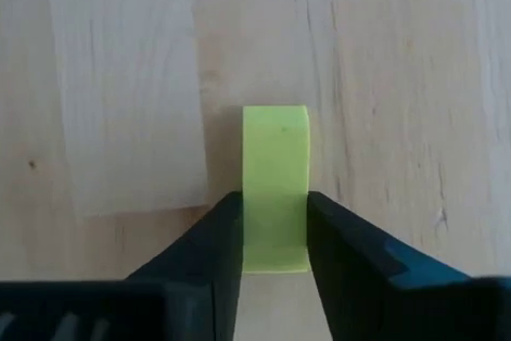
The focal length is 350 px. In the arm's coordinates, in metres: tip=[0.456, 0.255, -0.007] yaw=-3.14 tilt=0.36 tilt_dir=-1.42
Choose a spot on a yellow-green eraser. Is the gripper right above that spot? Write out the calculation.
Yellow-green eraser: pixel (275, 124)
Going straight down, the gripper lands at: (278, 206)
Offset right in the picture ≈ -0.002 m
Offset up in the picture ≈ 0.025 m
Picture right, in the arm's axes = (cos(yaw), sin(yaw)) = (cos(-3.14), sin(-3.14)) = (-1.000, -0.002)
Picture up, in the arm's axes = (-sin(yaw), cos(yaw)) = (0.002, -1.000)
Move = offset right · picture right + offset up · picture up = -0.002 · (-1.000, -0.002) + 0.025 · (0.002, -1.000) = (0.002, -0.025) m
Target = tip + move = (0.456, 0.255) + (0.002, -0.025) = (0.458, 0.230) m
Length of the move = √(0.002² + (-0.025)²) = 0.025 m
Lined up (within 0.02 m)? 0.025 ≥ 0.02, so no
